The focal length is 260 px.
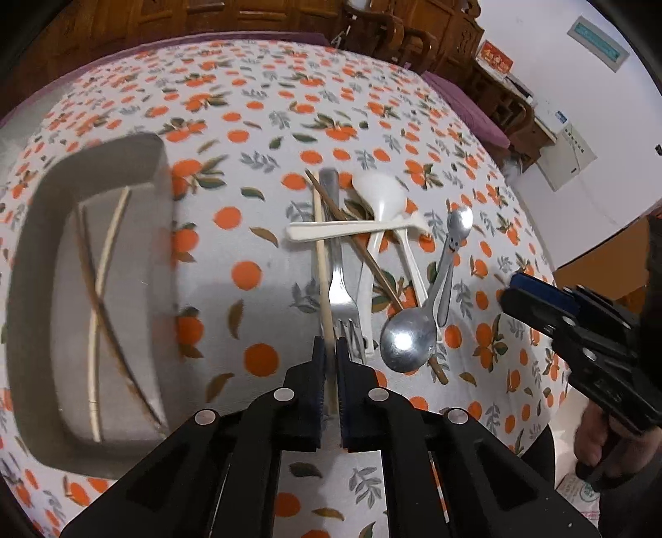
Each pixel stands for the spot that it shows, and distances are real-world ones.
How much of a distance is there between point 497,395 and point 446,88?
3.978 feet

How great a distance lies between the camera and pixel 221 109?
0.221m

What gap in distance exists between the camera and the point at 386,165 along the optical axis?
0.841 feet

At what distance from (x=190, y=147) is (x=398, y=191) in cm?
20.2

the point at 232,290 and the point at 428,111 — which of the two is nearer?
the point at 232,290

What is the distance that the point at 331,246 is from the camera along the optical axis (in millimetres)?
191

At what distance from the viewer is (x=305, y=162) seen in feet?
0.725

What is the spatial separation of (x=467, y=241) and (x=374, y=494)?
0.262 meters

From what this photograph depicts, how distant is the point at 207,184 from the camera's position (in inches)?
7.14

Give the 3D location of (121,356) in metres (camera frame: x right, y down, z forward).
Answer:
(-0.133, 0.048, 0.116)

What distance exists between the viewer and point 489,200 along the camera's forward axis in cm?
31.1

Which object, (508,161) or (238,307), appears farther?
(508,161)

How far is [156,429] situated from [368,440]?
0.133m

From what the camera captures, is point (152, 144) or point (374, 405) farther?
point (152, 144)

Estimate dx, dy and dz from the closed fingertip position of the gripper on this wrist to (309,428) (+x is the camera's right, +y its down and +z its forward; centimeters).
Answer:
(-0.6, 1.0, -6.2)

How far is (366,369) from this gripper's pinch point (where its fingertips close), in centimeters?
3.9

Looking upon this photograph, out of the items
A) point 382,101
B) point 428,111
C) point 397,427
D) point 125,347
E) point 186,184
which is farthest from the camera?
point 428,111

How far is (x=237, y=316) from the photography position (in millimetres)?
154

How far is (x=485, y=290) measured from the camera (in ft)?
0.769

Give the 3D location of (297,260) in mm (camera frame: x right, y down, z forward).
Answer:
(-24, -15, 181)

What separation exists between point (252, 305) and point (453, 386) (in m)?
0.171

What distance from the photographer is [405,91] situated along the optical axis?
1.276 ft

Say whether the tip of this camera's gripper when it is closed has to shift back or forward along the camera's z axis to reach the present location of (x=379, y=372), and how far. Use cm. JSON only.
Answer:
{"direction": "forward", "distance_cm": 3.8}

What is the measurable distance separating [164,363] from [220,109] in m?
0.269

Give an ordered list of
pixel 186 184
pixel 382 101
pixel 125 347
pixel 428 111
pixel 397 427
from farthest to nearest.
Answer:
pixel 428 111 > pixel 382 101 > pixel 186 184 > pixel 125 347 > pixel 397 427

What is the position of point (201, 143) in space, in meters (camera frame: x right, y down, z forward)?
(-0.124, -0.133, 0.195)

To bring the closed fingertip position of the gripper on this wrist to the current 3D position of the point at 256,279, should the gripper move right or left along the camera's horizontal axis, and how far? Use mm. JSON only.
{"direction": "left", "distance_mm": 50}
